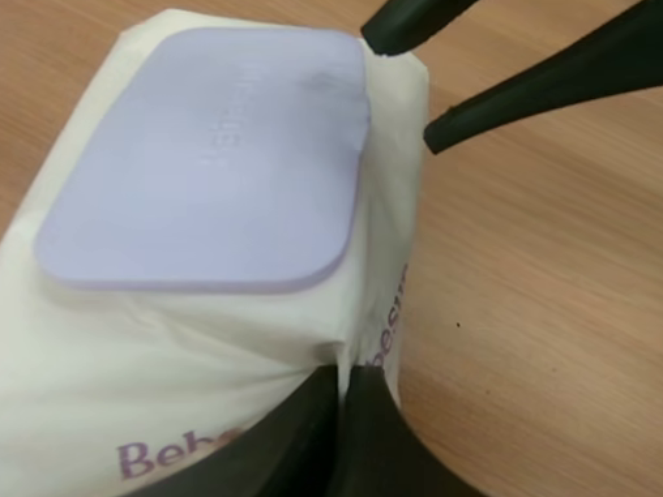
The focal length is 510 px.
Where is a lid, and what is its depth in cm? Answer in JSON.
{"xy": [212, 163], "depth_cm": 12.7}
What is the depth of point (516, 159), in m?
0.28
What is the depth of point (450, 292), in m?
0.22
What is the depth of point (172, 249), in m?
0.11
